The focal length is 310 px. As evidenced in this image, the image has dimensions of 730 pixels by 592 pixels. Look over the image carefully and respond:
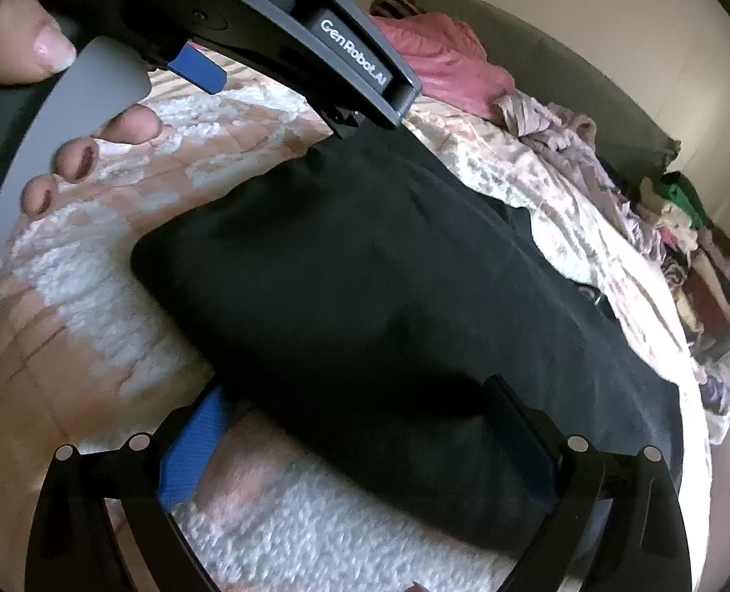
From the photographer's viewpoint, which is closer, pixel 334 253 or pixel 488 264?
pixel 334 253

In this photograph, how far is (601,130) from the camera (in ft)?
3.886

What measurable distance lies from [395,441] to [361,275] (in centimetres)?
6.3

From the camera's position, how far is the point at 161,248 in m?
0.098

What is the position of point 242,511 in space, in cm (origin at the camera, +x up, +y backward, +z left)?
(-6.8, -7.4, 3.8)

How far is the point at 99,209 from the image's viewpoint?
11.6 centimetres

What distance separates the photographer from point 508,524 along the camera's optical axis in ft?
0.281

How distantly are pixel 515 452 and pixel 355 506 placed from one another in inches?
2.19

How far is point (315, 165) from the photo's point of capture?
0.529 feet

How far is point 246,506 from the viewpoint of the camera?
0.076m

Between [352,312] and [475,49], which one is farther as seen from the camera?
[475,49]

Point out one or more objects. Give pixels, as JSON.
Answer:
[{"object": "grey handle", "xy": [89, 92]}]

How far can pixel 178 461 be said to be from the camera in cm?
6.2

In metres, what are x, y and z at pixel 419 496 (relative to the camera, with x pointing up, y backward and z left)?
(-0.067, -0.087, -0.019)

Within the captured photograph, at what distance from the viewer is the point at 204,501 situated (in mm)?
71

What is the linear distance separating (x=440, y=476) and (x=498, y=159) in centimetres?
47.0

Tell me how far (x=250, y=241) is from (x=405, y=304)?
0.215 ft

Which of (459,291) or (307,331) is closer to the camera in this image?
(307,331)
